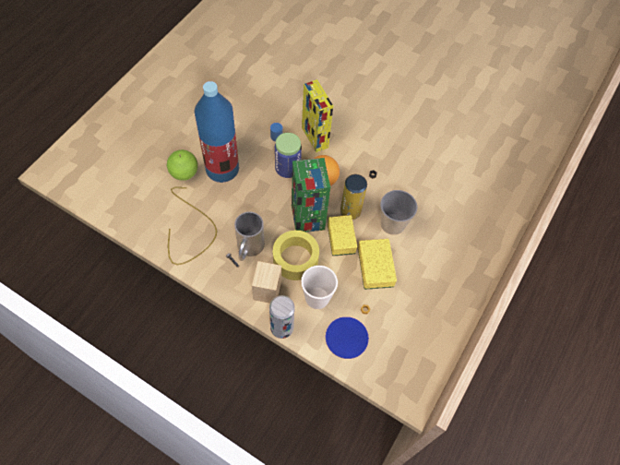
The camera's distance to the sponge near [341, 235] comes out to 145 centimetres.
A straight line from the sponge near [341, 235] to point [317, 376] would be 77 centimetres long.
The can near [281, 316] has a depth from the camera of 125 centimetres.
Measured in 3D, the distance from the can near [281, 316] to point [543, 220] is 64 centimetres.
